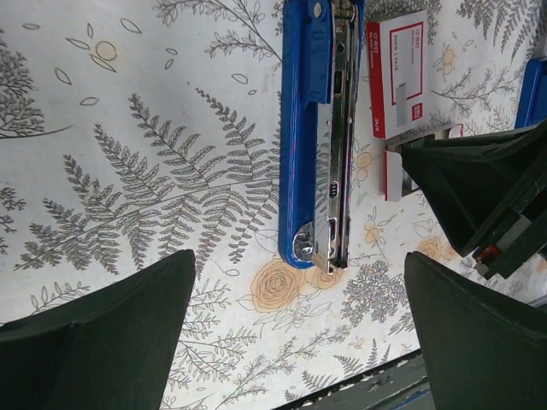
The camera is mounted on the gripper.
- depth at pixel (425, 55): 216mm
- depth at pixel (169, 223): 191mm
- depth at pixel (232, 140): 192mm
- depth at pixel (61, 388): 70mm
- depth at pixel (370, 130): 232mm
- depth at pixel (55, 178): 161mm
